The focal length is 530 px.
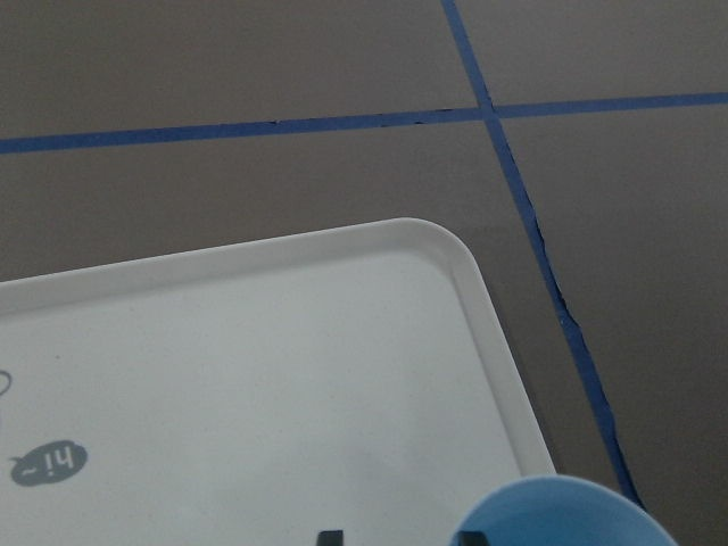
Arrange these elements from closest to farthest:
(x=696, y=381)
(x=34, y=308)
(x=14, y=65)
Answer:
1. (x=34, y=308)
2. (x=696, y=381)
3. (x=14, y=65)

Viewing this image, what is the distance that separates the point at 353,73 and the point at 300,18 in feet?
0.18

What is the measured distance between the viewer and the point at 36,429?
0.22 metres

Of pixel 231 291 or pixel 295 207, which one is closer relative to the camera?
pixel 231 291

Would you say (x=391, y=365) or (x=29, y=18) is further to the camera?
(x=29, y=18)

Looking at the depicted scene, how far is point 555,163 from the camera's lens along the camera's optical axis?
0.32 m

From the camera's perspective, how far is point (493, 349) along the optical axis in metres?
0.26

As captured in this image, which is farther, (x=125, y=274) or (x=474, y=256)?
(x=474, y=256)

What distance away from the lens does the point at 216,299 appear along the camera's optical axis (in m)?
0.25

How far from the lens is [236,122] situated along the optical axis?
0.991 ft

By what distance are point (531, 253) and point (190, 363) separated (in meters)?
0.19

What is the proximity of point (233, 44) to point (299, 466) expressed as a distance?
252mm

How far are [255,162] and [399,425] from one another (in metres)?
0.16

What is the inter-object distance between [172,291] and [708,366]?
0.28 meters

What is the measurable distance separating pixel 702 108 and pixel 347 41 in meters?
0.25

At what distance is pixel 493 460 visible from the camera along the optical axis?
9.39 inches

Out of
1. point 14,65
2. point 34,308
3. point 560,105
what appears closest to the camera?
point 34,308

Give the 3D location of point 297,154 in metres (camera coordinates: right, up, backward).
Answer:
(-0.038, 0.069, -0.298)

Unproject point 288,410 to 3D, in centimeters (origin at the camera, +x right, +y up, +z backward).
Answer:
(-3.4, -6.0, -23.7)

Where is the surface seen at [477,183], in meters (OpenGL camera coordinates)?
(0.065, 0.054, -0.306)

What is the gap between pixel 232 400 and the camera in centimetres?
23.5

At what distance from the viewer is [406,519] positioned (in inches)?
8.80

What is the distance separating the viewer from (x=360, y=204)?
29.0 cm
